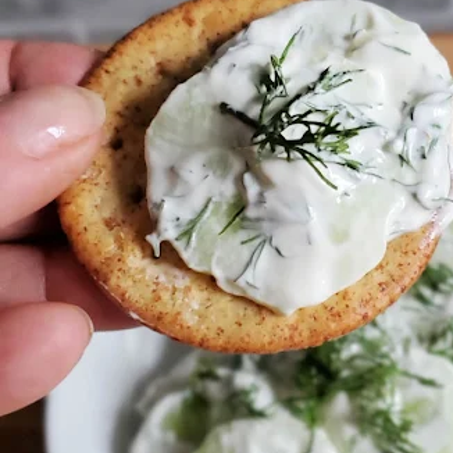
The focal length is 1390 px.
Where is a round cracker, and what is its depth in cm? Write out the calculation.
Position in the image: (128, 221)
Opposite edges: (111, 49), (281, 349)
Apparent span = sqrt((281 - 111)^2 + (349 - 49)^2) = 345 px
Real span: about 6.0 cm
Depth = focal length * real span / apparent span = 1390 * 6.0 / 345 = 24.2 cm
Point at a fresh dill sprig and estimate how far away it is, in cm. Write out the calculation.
Position in the image: (303, 118)
Opposite edges: (259, 85), (360, 168)
Apparent span = sqrt((360 - 259)^2 + (168 - 85)^2) = 131 px
Real span: about 2.2 cm
Depth = focal length * real span / apparent span = 1390 * 2.2 / 131 = 23.3 cm
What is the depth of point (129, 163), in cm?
24.9
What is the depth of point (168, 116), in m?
0.24
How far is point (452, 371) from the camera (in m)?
0.28
